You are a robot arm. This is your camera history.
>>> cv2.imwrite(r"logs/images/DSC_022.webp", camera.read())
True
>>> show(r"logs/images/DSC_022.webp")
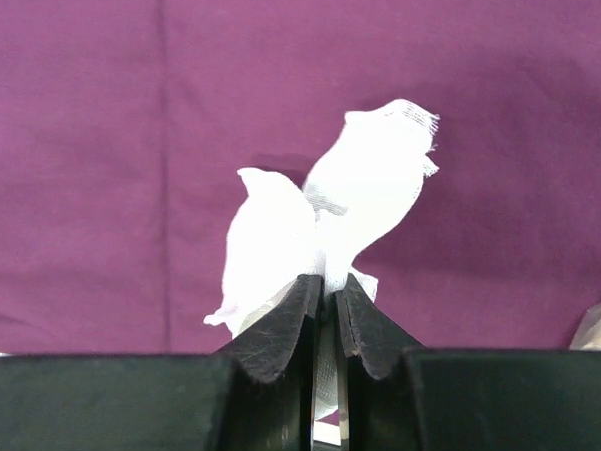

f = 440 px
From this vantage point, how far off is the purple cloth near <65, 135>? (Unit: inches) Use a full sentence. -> As far as I can tell, the purple cloth near <65, 135> is 8.1 in from the camera.
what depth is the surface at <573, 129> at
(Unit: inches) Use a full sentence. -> Seen from the camera, the surface at <573, 129> lies at a depth of 6.1 in.
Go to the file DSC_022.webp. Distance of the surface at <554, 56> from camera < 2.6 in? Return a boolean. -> False
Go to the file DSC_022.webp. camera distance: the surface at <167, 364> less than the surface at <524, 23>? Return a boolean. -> True
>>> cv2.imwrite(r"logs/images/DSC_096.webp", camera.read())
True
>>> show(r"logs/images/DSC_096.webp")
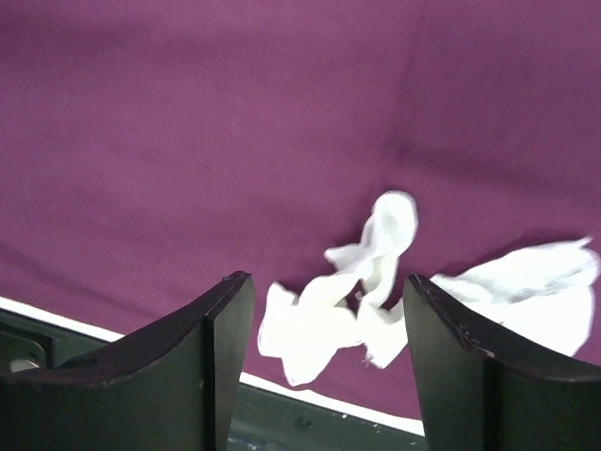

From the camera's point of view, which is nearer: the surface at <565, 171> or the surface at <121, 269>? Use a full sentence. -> Weighing the surface at <565, 171> against the surface at <121, 269> for camera distance, the nearer is the surface at <565, 171>.
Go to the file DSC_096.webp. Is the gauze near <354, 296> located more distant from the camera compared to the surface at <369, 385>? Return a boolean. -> False
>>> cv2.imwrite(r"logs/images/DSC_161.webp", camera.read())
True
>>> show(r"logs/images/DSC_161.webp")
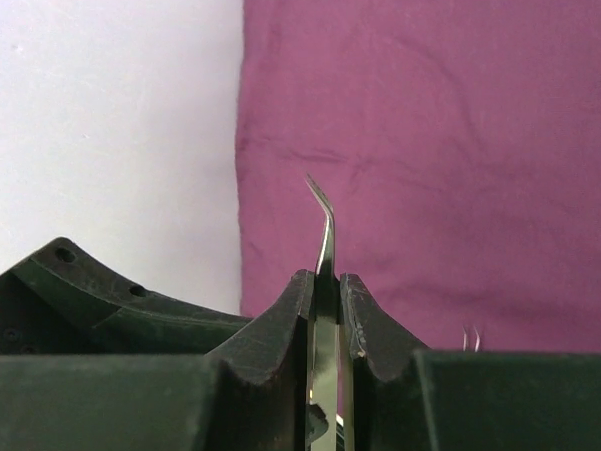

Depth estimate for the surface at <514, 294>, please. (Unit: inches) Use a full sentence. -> Measured from the camera, the surface at <514, 294> is 12.6 in away.
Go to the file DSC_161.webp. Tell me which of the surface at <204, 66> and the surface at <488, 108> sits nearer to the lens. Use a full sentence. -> Between the surface at <204, 66> and the surface at <488, 108>, the lens is nearest to the surface at <488, 108>.
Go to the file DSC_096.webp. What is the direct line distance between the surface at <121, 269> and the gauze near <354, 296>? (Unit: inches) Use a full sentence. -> From the surface at <121, 269> to the gauze near <354, 296> it is 6.4 in.
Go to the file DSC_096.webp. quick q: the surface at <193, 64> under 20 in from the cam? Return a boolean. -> True
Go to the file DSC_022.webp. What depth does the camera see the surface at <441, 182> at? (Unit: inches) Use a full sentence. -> The surface at <441, 182> lies at roughly 6.9 in from the camera.
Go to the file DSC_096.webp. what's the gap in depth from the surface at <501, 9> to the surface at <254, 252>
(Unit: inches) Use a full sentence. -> The camera's distance to the surface at <254, 252> is greater than its distance to the surface at <501, 9> by 3.5 in.
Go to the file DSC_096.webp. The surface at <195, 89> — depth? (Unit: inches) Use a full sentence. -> The surface at <195, 89> has a depth from the camera of 9.4 in.
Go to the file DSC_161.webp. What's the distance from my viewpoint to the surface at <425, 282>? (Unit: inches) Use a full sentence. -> The camera sees the surface at <425, 282> at a depth of 15.5 in.
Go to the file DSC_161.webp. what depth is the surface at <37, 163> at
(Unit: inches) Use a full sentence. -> The z-distance from the camera to the surface at <37, 163> is 22.0 in.
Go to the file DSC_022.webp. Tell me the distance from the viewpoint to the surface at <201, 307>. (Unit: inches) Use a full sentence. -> The camera's distance to the surface at <201, 307> comes out to 8.9 in.
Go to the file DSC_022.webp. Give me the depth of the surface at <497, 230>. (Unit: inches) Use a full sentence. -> The surface at <497, 230> is at a depth of 6.9 in.
